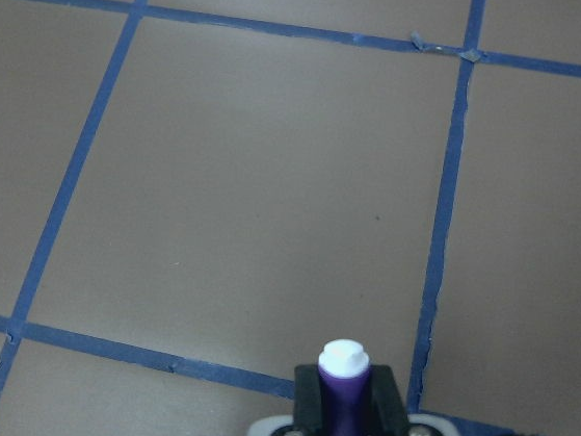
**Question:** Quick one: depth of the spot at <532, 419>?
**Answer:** approximately 257 mm

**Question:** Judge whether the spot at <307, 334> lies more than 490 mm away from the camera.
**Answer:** no

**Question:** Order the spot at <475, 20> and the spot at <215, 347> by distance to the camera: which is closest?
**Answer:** the spot at <215, 347>

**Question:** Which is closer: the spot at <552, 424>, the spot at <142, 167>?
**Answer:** the spot at <552, 424>

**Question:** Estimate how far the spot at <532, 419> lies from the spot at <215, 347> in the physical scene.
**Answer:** approximately 181 mm

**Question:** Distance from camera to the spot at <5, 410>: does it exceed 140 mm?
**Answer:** yes

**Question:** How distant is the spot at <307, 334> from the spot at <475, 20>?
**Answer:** approximately 248 mm

